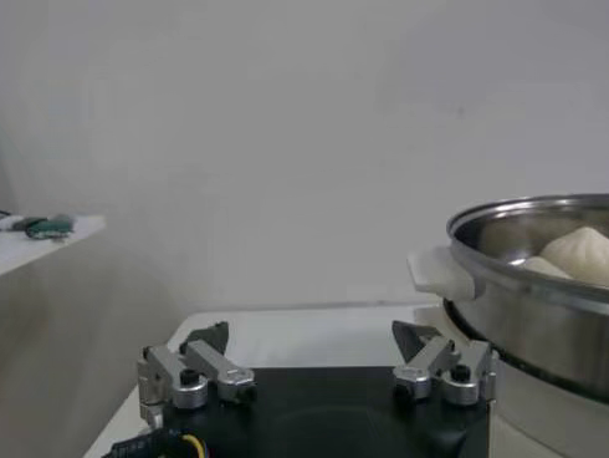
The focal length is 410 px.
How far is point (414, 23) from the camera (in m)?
0.61
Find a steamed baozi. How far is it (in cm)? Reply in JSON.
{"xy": [587, 255], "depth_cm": 38.6}
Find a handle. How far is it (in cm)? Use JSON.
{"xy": [440, 276], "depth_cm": 33.1}
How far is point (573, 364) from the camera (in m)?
0.25
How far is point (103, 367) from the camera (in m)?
0.82
